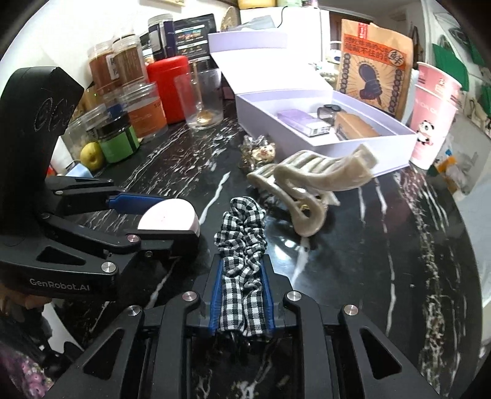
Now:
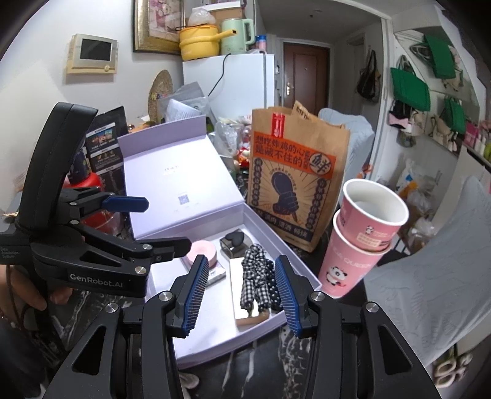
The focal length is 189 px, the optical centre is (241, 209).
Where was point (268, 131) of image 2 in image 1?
[355, 34]
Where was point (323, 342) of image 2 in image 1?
on the gripper
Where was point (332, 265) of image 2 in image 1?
[421, 120]
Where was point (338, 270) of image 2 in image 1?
[426, 123]
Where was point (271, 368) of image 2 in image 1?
[400, 203]
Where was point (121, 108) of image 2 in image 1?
[211, 15]
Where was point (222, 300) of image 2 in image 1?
hidden
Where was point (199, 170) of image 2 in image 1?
[289, 64]
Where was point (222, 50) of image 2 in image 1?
[278, 3]
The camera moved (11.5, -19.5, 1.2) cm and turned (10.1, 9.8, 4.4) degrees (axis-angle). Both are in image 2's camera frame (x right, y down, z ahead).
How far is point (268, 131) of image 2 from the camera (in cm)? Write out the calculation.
Same point in image 1: (355, 34)
Lens distortion: too large to triangulate
Estimated depth ≈ 27.0 cm
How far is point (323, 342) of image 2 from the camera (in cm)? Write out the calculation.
Same point in image 1: it moves with the camera, so can't triangulate
Estimated depth ≈ 5.1 cm
